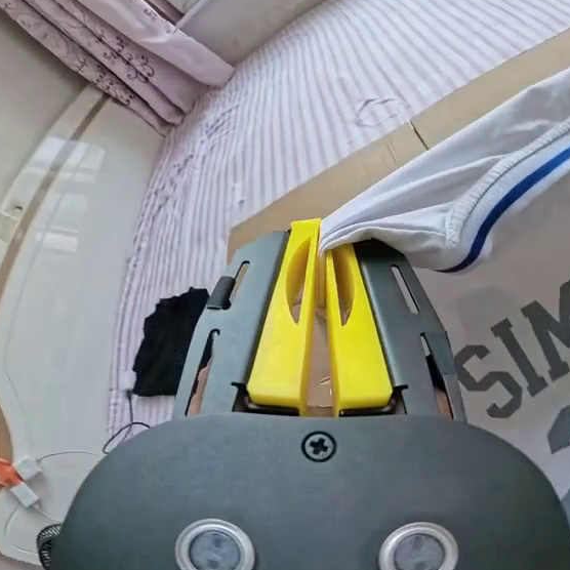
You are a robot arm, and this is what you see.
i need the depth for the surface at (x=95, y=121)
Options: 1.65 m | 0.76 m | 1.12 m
1.65 m
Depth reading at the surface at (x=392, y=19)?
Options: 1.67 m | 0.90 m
0.90 m
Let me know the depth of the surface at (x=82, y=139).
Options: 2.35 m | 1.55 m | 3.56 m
1.55 m
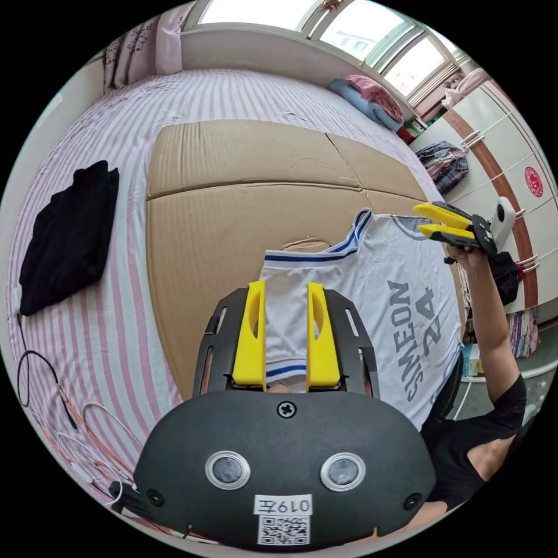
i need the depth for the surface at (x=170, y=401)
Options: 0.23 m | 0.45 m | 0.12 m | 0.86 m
0.23 m
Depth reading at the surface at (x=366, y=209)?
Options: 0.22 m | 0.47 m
0.47 m
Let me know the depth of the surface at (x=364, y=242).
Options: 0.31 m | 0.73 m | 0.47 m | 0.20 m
0.47 m
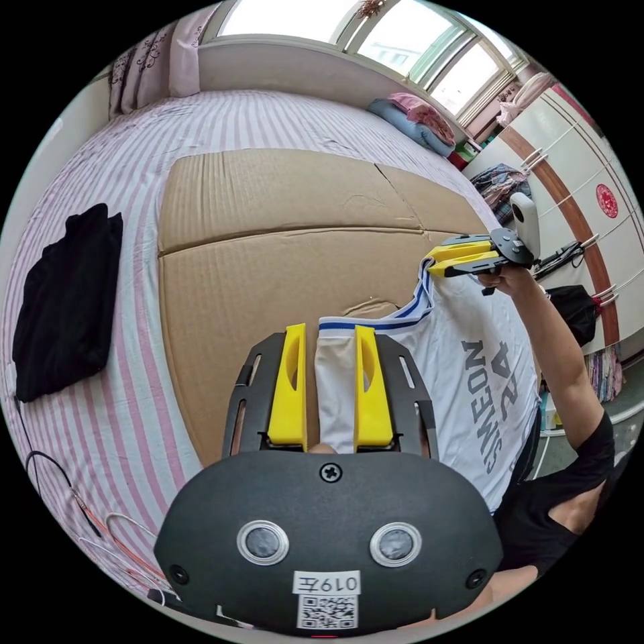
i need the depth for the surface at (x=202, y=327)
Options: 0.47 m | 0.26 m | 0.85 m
0.26 m
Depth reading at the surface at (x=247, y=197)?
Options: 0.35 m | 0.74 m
0.35 m
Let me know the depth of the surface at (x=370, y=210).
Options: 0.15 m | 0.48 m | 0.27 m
0.48 m
